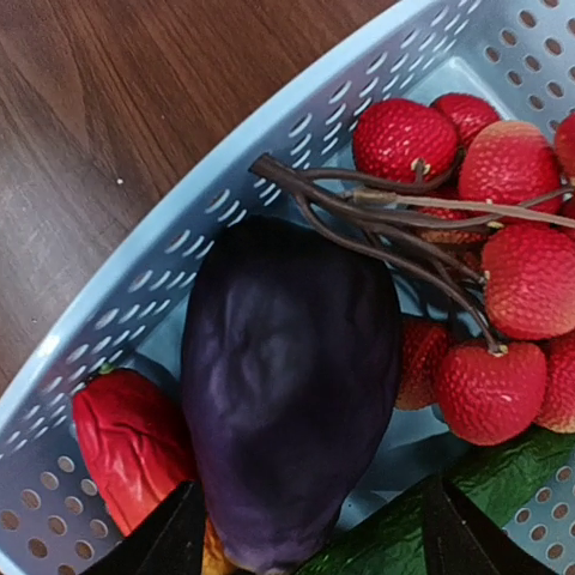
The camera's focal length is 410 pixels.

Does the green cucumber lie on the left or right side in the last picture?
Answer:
right
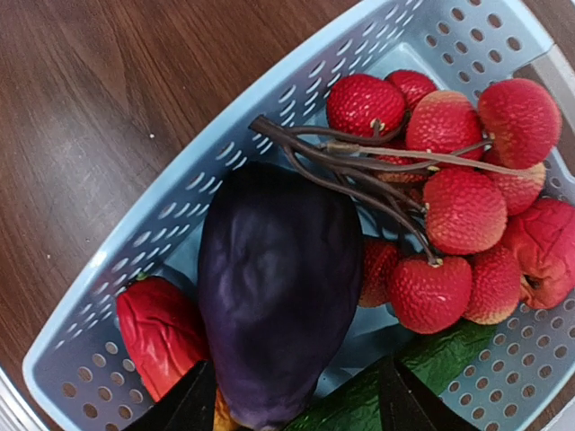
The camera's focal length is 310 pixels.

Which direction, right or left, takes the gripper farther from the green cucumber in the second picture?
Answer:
left
